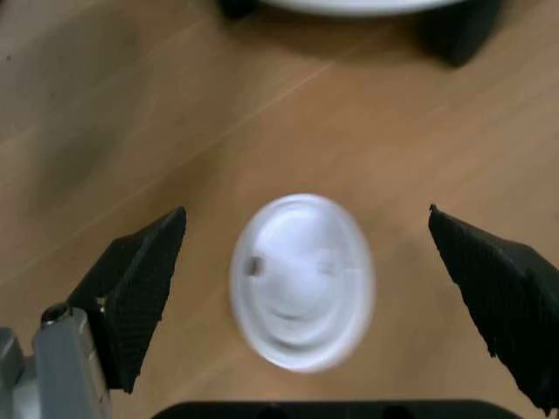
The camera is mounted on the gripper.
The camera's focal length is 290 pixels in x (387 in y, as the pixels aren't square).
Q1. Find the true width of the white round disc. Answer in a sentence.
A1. The span of the white round disc from edge to edge is 104 millimetres.

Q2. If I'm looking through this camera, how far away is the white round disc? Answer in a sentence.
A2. By my estimate, the white round disc is 201 millimetres from the camera.

